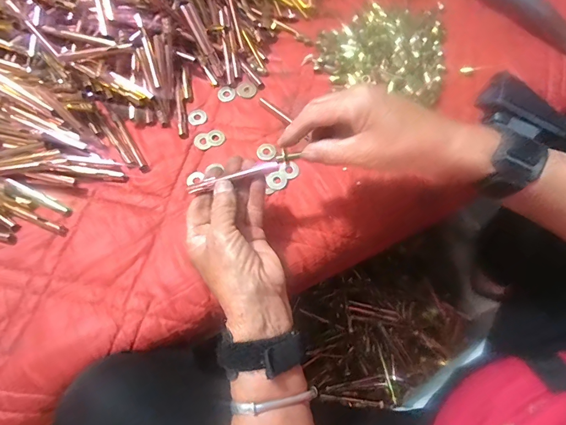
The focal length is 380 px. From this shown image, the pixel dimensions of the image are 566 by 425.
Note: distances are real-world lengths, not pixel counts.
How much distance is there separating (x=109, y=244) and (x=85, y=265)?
31mm

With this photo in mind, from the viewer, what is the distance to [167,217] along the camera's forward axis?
0.410m

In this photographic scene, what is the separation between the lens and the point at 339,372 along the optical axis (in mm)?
655

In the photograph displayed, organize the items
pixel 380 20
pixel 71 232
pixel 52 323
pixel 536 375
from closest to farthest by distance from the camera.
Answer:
pixel 536 375, pixel 52 323, pixel 71 232, pixel 380 20

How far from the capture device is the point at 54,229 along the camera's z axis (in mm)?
404

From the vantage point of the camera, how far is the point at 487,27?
49.1 cm

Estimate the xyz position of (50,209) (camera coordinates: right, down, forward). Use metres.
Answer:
(-0.251, -0.003, 0.409)

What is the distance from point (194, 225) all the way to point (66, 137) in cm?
20.3

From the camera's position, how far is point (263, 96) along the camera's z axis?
46.3cm

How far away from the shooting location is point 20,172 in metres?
0.410

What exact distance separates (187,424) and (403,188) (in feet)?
1.038

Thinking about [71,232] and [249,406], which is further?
[71,232]

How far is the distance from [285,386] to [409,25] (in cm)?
45.0

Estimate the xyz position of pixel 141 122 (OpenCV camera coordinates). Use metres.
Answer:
(-0.168, -0.107, 0.450)

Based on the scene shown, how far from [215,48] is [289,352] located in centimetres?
37.0

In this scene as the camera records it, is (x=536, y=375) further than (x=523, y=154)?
Yes

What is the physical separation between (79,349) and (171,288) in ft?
0.327

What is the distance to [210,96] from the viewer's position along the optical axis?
46.7 cm

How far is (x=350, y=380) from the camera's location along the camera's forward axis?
2.142ft

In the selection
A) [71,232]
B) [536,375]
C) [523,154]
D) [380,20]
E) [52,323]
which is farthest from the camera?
[380,20]

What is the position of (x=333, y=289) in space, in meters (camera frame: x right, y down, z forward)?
(0.091, 0.138, 0.681)

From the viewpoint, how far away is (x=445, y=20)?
1.658ft

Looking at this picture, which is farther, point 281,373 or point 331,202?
point 331,202
